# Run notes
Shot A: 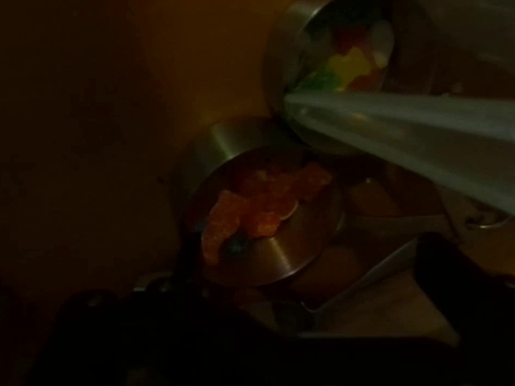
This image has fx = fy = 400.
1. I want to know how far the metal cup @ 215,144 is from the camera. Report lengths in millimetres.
Around 163 mm.
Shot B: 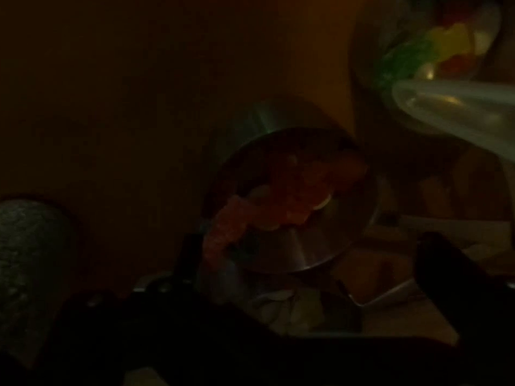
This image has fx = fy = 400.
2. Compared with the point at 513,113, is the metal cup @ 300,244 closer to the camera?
No.
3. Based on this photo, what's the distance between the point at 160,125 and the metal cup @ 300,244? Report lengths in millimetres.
Around 83 mm.
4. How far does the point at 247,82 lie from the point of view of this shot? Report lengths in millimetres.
Around 163 mm.
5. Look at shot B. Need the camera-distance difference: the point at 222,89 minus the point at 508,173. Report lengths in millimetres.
Around -50 mm.
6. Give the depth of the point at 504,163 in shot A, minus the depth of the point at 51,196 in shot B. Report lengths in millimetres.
-81 mm.
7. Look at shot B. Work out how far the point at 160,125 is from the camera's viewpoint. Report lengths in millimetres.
Around 166 mm.
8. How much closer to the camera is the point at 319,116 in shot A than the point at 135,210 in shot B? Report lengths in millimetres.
41 mm.
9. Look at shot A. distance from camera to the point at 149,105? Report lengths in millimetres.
Around 156 mm.
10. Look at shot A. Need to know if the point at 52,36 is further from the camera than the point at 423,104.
Yes.
